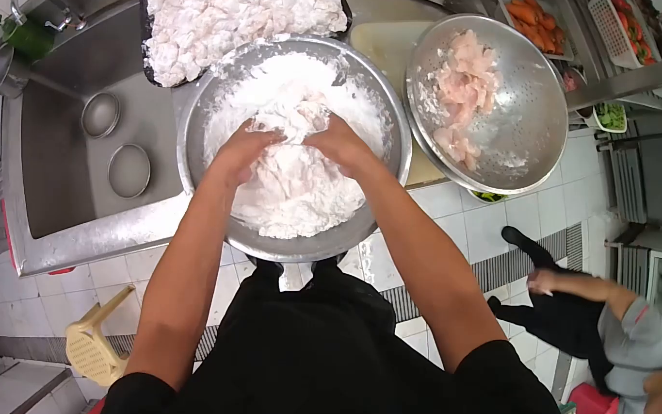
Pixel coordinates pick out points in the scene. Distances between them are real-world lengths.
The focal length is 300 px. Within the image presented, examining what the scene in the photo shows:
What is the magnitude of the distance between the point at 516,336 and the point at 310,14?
2.249m

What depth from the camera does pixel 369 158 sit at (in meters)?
0.416

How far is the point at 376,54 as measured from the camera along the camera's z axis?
55.3 cm

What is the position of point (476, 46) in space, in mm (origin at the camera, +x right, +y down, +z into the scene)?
(284, -309, 468)

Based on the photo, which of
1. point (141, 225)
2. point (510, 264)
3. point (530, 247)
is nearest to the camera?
point (141, 225)

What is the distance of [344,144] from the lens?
42.7cm

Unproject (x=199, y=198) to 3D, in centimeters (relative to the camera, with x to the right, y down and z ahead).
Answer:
(-17.6, -1.2, 37.6)

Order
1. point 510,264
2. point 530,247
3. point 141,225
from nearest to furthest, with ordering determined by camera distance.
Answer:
1. point 141,225
2. point 530,247
3. point 510,264

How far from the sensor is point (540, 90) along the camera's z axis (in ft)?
1.510

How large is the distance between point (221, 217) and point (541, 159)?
0.563 meters

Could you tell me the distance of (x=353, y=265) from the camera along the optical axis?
4.837ft

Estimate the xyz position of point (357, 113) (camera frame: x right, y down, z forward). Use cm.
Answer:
(5.0, -17.3, 53.6)

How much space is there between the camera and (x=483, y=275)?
1629 millimetres

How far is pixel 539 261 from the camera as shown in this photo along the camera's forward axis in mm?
1180

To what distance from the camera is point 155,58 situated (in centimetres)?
47.9

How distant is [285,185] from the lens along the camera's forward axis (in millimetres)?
471

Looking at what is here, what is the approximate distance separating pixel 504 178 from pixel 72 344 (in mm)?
1664

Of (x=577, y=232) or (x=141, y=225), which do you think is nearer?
(x=141, y=225)

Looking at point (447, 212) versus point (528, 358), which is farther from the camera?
point (528, 358)

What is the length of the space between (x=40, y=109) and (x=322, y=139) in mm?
938

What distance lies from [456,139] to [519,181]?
14.1cm

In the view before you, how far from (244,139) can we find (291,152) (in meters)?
0.092
